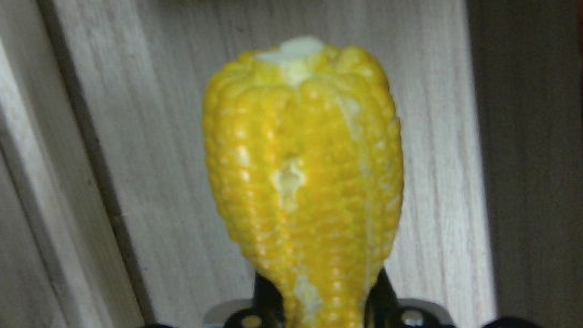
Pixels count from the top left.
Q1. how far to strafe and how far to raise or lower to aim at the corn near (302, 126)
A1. left 0.7cm; up 5.7cm

